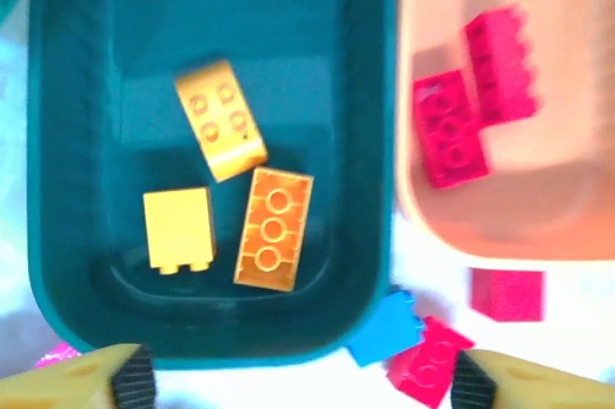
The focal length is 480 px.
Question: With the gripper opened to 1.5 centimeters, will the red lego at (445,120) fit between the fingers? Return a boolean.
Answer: false

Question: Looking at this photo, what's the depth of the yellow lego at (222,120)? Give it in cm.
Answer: roughly 26.1 centimeters

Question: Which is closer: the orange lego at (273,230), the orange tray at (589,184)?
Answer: the orange lego

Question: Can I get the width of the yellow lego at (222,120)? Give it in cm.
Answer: roughly 3.2 centimeters

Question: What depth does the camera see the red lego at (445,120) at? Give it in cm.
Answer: roughly 27.7 centimeters

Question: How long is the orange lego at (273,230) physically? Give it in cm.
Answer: roughly 6.3 centimeters

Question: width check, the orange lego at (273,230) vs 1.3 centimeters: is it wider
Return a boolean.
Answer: true

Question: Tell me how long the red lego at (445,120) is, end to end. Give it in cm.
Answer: roughly 6.2 centimeters

